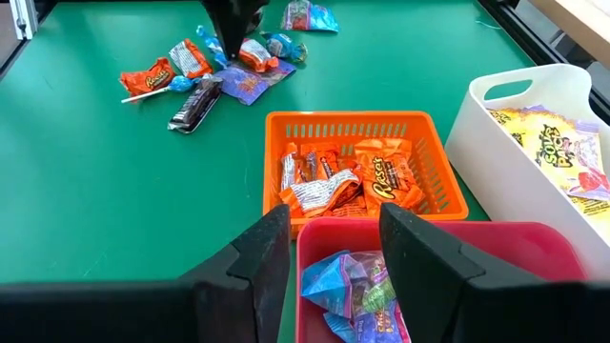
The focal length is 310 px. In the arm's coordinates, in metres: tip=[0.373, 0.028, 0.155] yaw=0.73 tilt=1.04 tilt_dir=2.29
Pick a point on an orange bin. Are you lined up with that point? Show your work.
Orange bin: pixel (341, 128)
Where the gripper would land if lowered straight down: (313, 327)
Error right in the picture ≈ 0.027 m
Error up in the picture ≈ 0.162 m
Picture right, in the arm's axes = (cos(yaw), sin(yaw)) = (cos(0.73), sin(0.73)) = (0.745, 0.667)
Picture up, in the arm's axes = (-sin(yaw), cos(yaw)) = (-0.667, 0.745)
Move = error right × picture right + error up × picture up = 0.027 × (0.745, 0.667) + 0.162 × (-0.667, 0.745) = (-0.088, 0.139) m
Target = tip + move = (0.373, 0.028) + (-0.088, 0.139) = (0.285, 0.167) m
Length of the move = √((-0.088)² + 0.139²) = 0.165 m
Lined up (within 0.02 m)? 0.165 ≥ 0.02, so no
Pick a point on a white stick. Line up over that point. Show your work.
White stick: pixel (166, 89)
Where the gripper would land if lowered straight down: (313, 327)
Error right in the picture ≈ -0.171 m
Error up in the picture ≈ 0.250 m
Picture right, in the arm's axes = (cos(yaw), sin(yaw)) = (cos(0.73), sin(0.73)) = (0.745, 0.667)
Picture up, in the arm's axes = (-sin(yaw), cos(yaw)) = (-0.667, 0.745)
Move = error right × picture right + error up × picture up = -0.171 × (0.745, 0.667) + 0.250 × (-0.667, 0.745) = (-0.294, 0.072) m
Target = tip + move = (0.373, 0.028) + (-0.294, 0.072) = (0.079, 0.100) m
Length of the move = √((-0.294)² + 0.072²) = 0.303 m
Lined up before moving (within 0.02 m)? 0.303 ≥ 0.02, so no
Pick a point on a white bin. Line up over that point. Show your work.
White bin: pixel (518, 195)
Where the gripper would land if lowered straight down: (313, 327)
Error right in the picture ≈ 0.166 m
Error up in the picture ≈ 0.088 m
Picture right, in the arm's axes = (cos(yaw), sin(yaw)) = (cos(0.73), sin(0.73)) = (0.745, 0.667)
Picture up, in the arm's axes = (-sin(yaw), cos(yaw)) = (-0.667, 0.745)
Move = error right × picture right + error up × picture up = 0.166 × (0.745, 0.667) + 0.088 × (-0.667, 0.745) = (0.065, 0.176) m
Target = tip + move = (0.373, 0.028) + (0.065, 0.176) = (0.438, 0.204) m
Length of the move = √(0.065² + 0.176²) = 0.188 m
Lined up before moving (within 0.02 m)? 0.188 ≥ 0.02, so no
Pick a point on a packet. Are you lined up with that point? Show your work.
Packet: pixel (391, 186)
Where the gripper would land if lowered straight down: (313, 327)
Error right in the picture ≈ 0.067 m
Error up in the picture ≈ 0.103 m
Picture right, in the arm's axes = (cos(yaw), sin(yaw)) = (cos(0.73), sin(0.73)) = (0.745, 0.667)
Picture up, in the arm's axes = (-sin(yaw), cos(yaw)) = (-0.667, 0.745)
Move = error right × picture right + error up × picture up = 0.067 × (0.745, 0.667) + 0.103 × (-0.667, 0.745) = (-0.019, 0.121) m
Target = tip + move = (0.373, 0.028) + (-0.019, 0.121) = (0.354, 0.149) m
Length of the move = √((-0.019)² + 0.121²) = 0.122 m
Lined up (within 0.02 m)? 0.122 ≥ 0.02, so no
